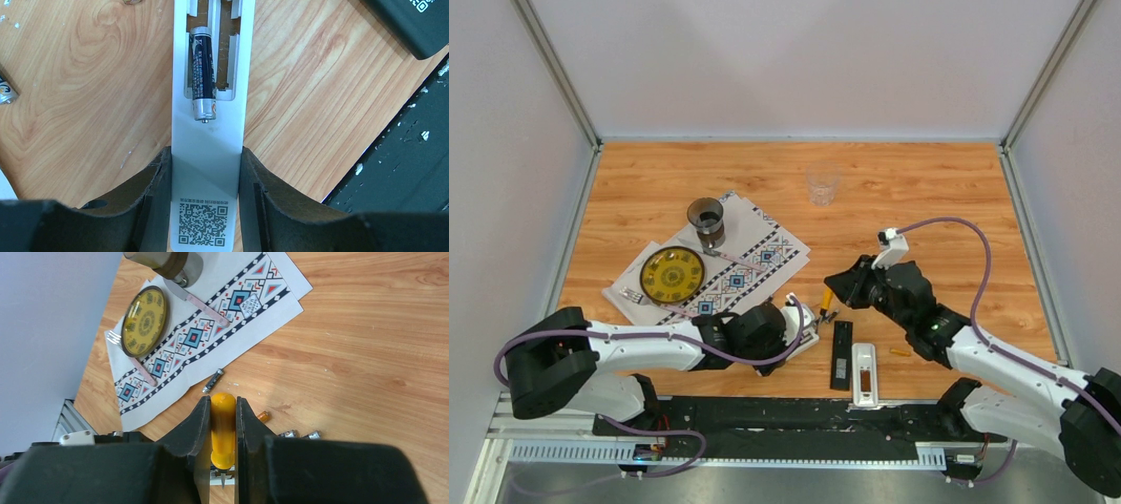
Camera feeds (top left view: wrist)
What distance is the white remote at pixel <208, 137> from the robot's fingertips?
The gap is 0.024 m.
